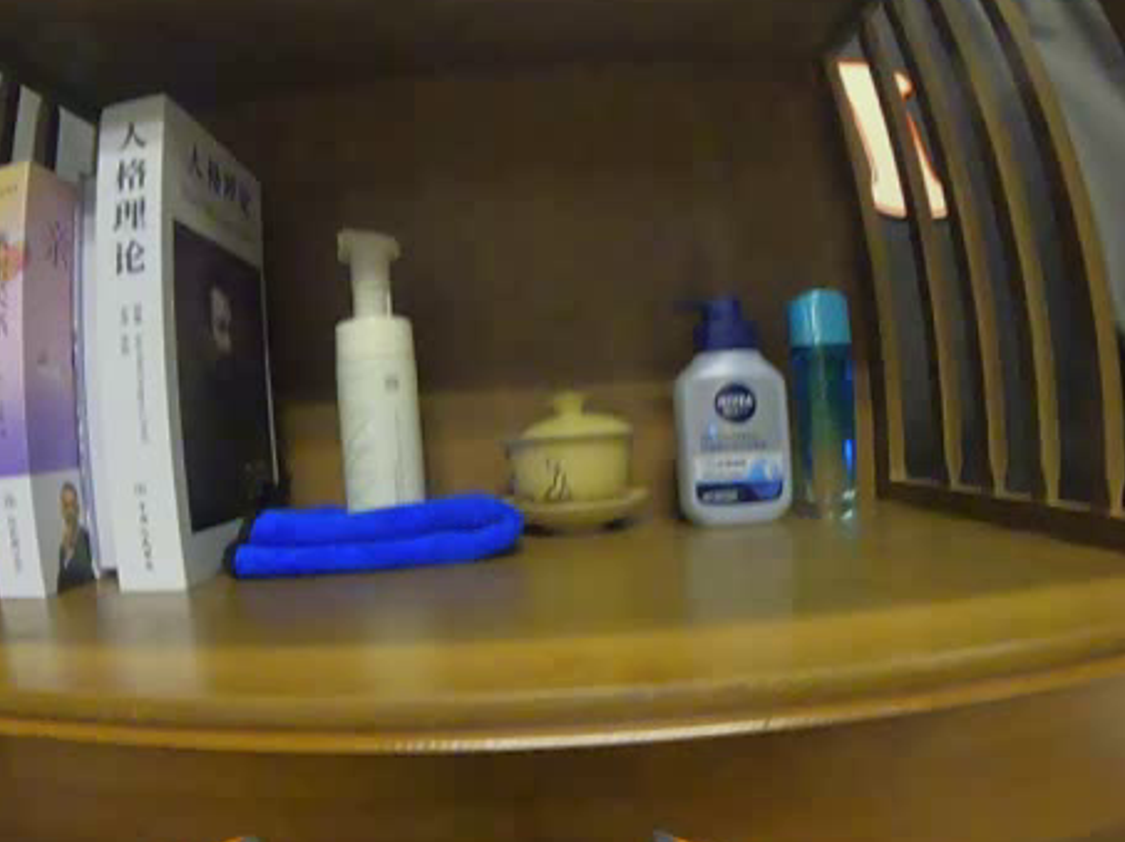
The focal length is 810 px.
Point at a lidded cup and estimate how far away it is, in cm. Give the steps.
Location: (569, 458)
Opposite edges: (511, 469), (632, 454)
Size in pixels = √((632 − 511)² + (469 − 454)²) = 122 px
Real size ≈ 6.5 cm
Distance = focal length × real size ÷ size in pixels = 810 × 6.5 ÷ 122 = 43.2 cm
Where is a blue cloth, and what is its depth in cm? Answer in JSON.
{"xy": [376, 537], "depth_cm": 36.5}
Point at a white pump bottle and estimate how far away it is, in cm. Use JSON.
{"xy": [378, 378], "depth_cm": 41.4}
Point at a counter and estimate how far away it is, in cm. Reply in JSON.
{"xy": [855, 599], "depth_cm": 23.7}
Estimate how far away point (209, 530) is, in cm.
37.2
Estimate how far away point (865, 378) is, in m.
0.483
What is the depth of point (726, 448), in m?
0.406
